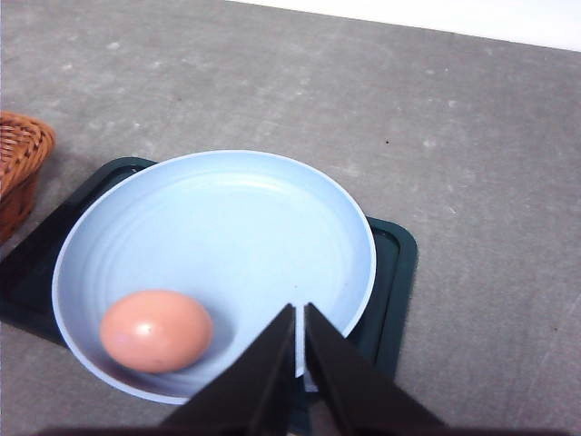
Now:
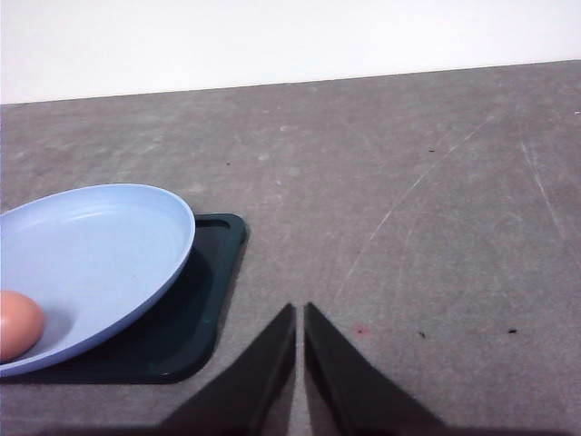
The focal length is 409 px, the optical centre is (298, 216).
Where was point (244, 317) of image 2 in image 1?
[419, 382]
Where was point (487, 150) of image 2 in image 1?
out of view
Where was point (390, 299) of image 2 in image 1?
out of view
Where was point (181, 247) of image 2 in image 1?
[352, 269]
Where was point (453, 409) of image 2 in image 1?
out of view
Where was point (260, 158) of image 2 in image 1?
[425, 144]
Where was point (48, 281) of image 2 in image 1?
[203, 263]
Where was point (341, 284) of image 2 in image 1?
[535, 372]
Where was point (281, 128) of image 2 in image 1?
[450, 103]
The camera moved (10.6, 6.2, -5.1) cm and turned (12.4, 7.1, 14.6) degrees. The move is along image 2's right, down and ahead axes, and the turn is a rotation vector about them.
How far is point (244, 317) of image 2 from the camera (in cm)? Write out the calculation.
Same point in image 1: (419, 382)
Lens distortion: small
Without the rotation = (419, 382) rotated by (-12.4, -7.1, -14.6) degrees = (428, 453)
Disparity in x = 428 - 244 = 184 px
Pixels from centre = 428 - 298 = 130 px
Depth = (focal length × move right - pixels from centre × move ahead) / disparity = (409 × 10.6 - 130 × (-5.1)) / 184 = (4335.4 - (-663)) / 184 = 4998.4 / 184 = 27.2 cm
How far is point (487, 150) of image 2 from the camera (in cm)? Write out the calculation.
Same point in image 1: out of view, so can't triangulate
Estimated depth ≈ 43.3 cm
